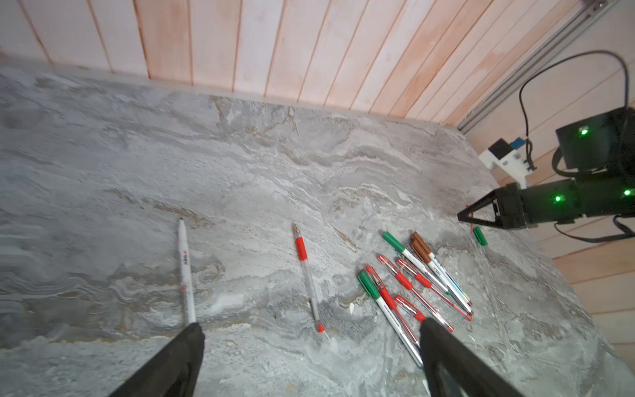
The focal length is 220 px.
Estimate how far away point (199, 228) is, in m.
0.28
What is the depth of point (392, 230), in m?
0.40
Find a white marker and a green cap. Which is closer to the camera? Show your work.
White marker: pixel (184, 250), depth ≈ 25.1 cm
Green cap: pixel (389, 237), depth ≈ 37.6 cm
Comparison: 25.1 < 37.6
Closer to the camera: white marker
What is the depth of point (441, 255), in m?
0.42
